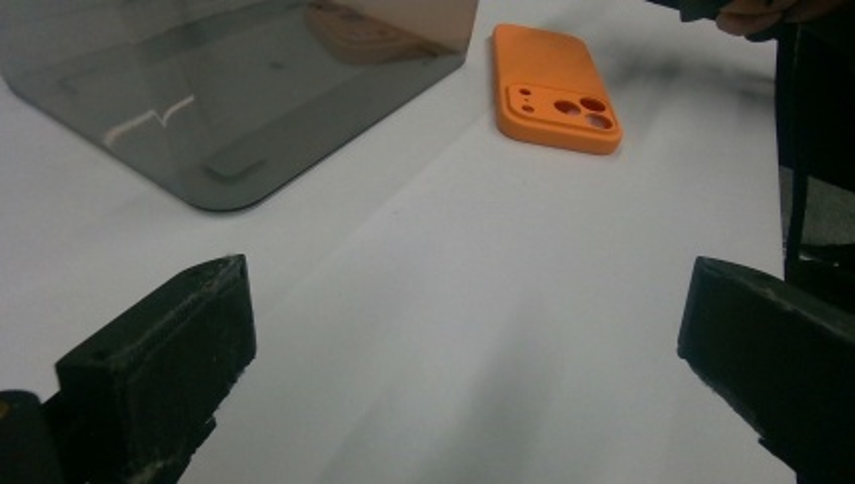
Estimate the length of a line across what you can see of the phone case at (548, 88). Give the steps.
Real span ≈ 7.3 cm
Edges: (495, 80), (607, 97)
Apparent span = √((607 - 495)² + (97 - 80)²) = 113 px
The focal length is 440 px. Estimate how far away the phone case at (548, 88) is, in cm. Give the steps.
Depth = focal length × real span / apparent span = 440 × 7.3 / 113 = 28.4 cm
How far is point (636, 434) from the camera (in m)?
0.145
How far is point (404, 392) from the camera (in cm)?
14.4
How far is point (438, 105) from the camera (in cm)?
26.9
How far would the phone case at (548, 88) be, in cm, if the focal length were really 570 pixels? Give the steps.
Depth = focal length × real span / apparent span = 570 × 7.3 / 113 = 36.8 cm
